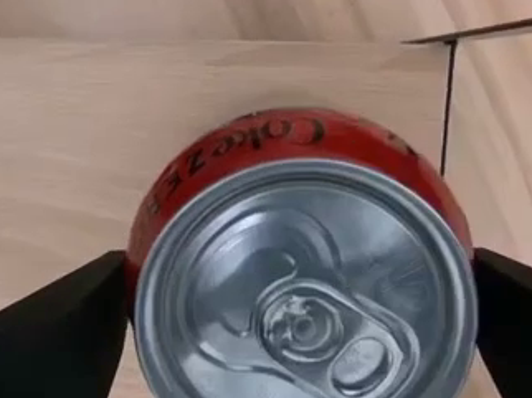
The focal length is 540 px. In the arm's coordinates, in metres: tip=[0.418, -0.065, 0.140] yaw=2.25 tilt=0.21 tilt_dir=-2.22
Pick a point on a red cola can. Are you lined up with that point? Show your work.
Red cola can: at (296, 307)
Where the gripper would land: (303, 267)
Gap right in the picture ≈ -0.002 m
Gap up in the picture ≈ -0.002 m
Picture right, in the arm's axes = (cos(yaw), sin(yaw)) = (cos(2.25), sin(2.25)) = (-0.628, 0.778)
Picture up, in the arm's axes = (-sin(yaw), cos(yaw)) = (-0.778, -0.628)
Move = gap right · picture right + gap up · picture up = -0.002 · (-0.628, 0.778) + (-0.002) · (-0.778, -0.628) = (0.003, 0.000) m
New position = tip + move = (0.418, -0.065) + (0.003, 0.000) = (0.421, -0.065) m
Length of the move = √(0.003² + 0.000²) = 0.003 m
Lined up (within 0.02 m)? 0.003 < 0.02, so yes
